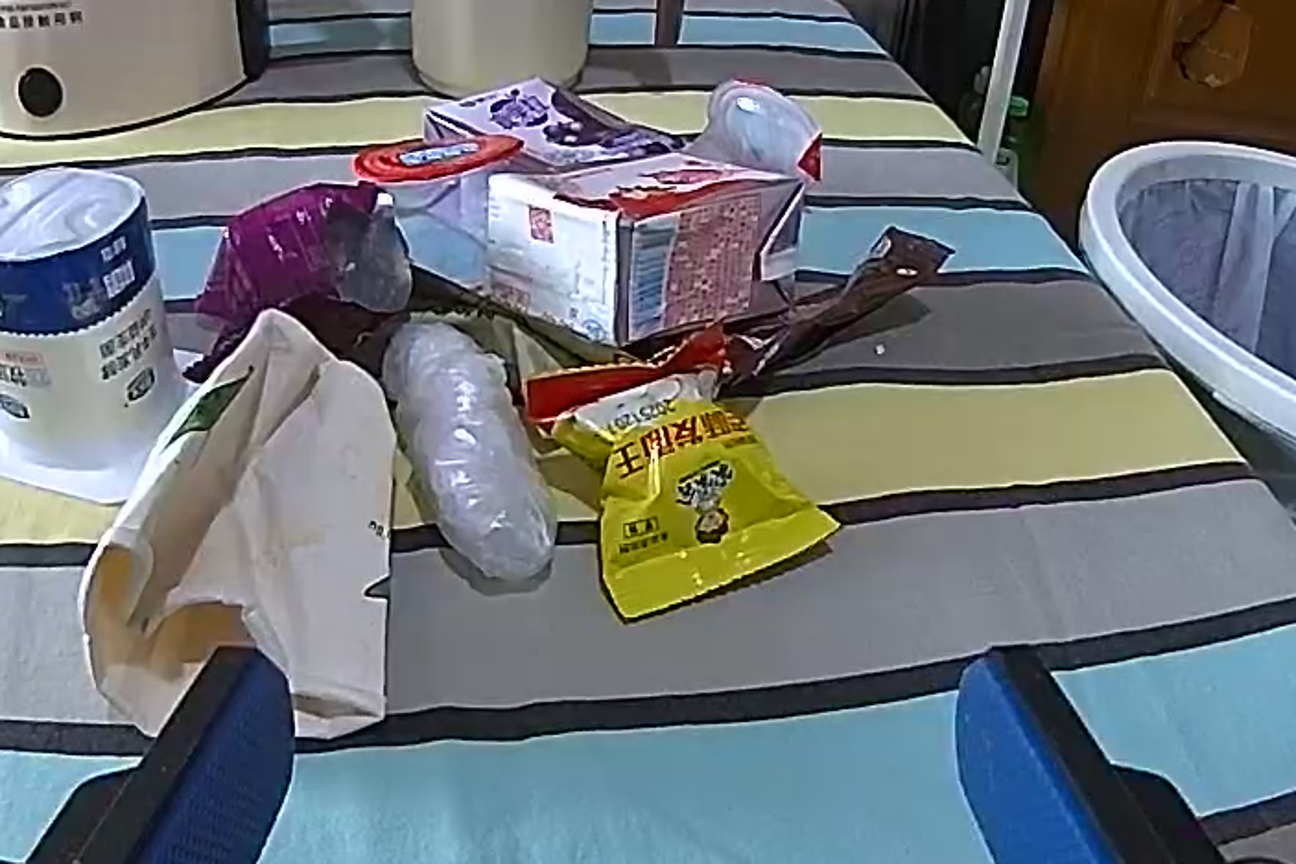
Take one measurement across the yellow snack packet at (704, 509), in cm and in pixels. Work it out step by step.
Real size ≈ 4.3 cm
Opposite edges: (668, 396), (729, 583)
Apparent size = √((729 − 668)² + (583 − 396)²) = 197 px
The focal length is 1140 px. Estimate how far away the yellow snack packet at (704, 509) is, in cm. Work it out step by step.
Distance = focal length × real size ÷ apparent size = 1140 × 4.3 ÷ 197 = 24.9 cm
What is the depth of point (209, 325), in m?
0.307
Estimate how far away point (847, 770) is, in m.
0.202
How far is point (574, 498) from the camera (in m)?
0.259
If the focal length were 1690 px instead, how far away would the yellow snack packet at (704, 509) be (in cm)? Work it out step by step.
Distance = focal length × real size ÷ apparent size = 1690 × 4.3 ÷ 197 = 36.9 cm
